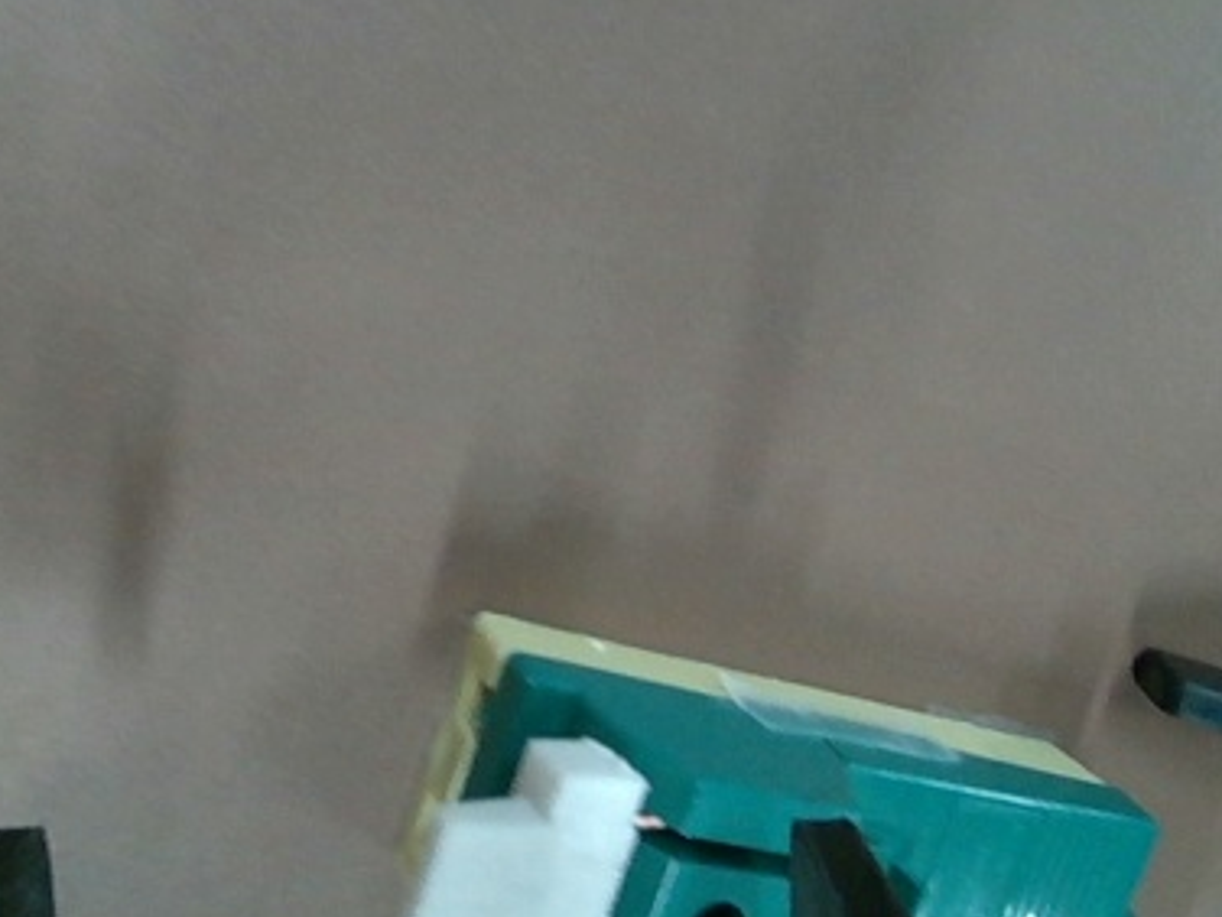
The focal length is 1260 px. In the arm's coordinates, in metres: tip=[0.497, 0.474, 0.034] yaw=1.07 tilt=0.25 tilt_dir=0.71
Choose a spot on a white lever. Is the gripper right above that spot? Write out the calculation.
White lever: at (521, 889)
Going straight down, the gripper lands at: (422, 846)
Error right in the picture ≈ 0.011 m
Error up in the picture ≈ -0.004 m
Picture right, in the arm's axes = (cos(yaw), sin(yaw)) = (cos(1.07), sin(1.07)) = (0.480, 0.877)
Picture up, in the arm's axes = (-sin(yaw), cos(yaw)) = (-0.877, 0.480)
Move = error right × picture right + error up × picture up = 0.011 × (0.480, 0.877) + (-0.004) × (-0.877, 0.480) = (0.009, 0.008) m
Target = tip + move = (0.497, 0.474) + (0.009, 0.008) = (0.506, 0.482) m
Length of the move = √(0.009² + 0.008²) = 0.012 m
Lined up (within 0.02 m)? 0.012 < 0.02, so yes
